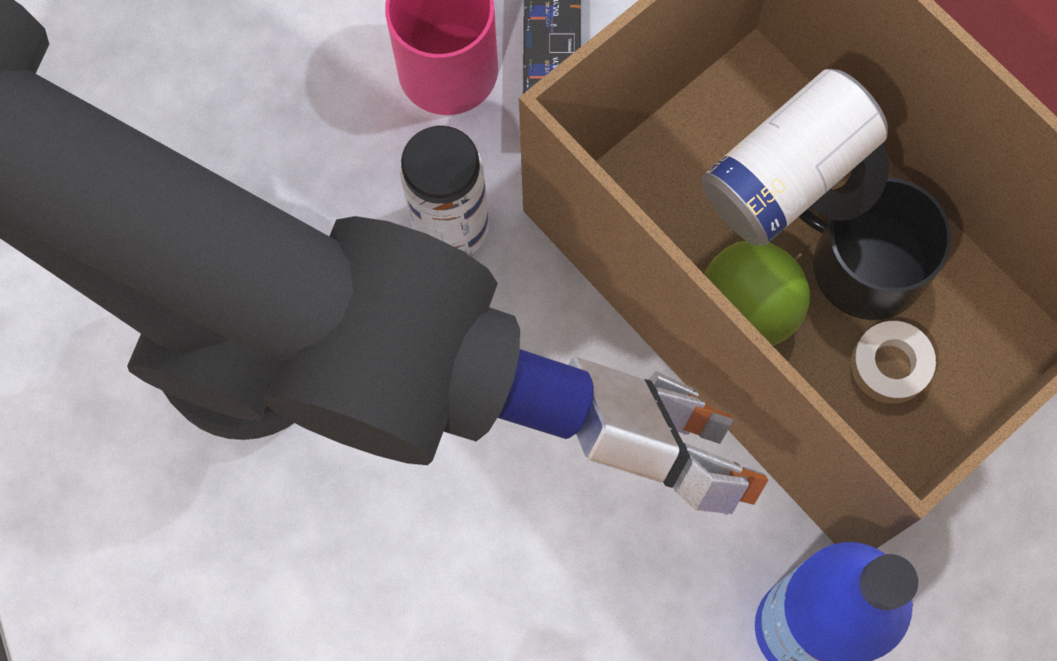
(1) Can you tell me whether the mug at (882, 252) or the bottle at (838, 606) is closer to the camera?
Solution: The bottle is in front.
(2) Estimate how far from the lens the spot at pixel (940, 240) is.
Solution: 118.0 centimetres or so.
(3) How distant is the can at (795, 156) from the mug at (882, 252)?
Solution: Around 21.2 centimetres, point to point.
(4) Find the distance between the can at (795, 156) and the camera.
Solution: I'd say 105.5 centimetres.
(5) Work out how far the spot at pixel (709, 194) is from the camera's viewpoint.
Solution: It's about 109.3 centimetres away.
(6) camera to the spot at pixel (753, 273) distance pls
Solution: It's 114.8 centimetres away.
